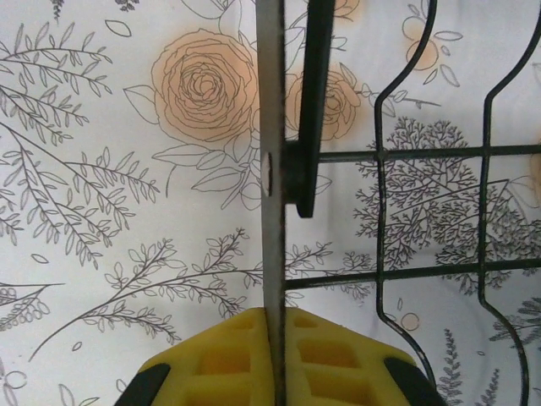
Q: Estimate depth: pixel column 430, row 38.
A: About 12.3cm
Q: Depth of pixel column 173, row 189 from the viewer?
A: About 11.7cm
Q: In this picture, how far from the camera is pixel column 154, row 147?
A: About 11.5cm
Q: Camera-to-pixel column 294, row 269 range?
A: About 12.2cm
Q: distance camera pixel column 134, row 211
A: About 11.6cm
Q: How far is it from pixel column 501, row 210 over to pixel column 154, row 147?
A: About 13.5cm
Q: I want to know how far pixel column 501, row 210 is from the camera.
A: About 12.9cm
